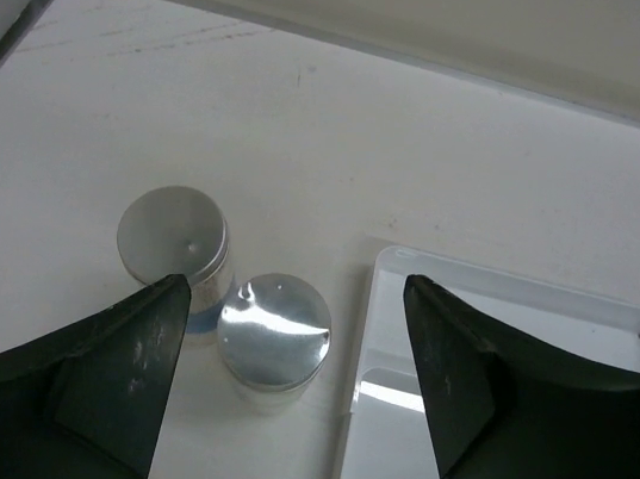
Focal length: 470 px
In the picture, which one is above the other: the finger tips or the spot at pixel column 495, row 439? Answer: The finger tips
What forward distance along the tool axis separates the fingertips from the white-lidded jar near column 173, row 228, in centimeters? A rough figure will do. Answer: ~8 cm
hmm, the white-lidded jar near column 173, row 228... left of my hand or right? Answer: Left
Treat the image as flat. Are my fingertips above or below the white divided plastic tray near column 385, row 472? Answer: Above
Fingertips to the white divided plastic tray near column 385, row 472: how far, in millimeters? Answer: ~254 mm
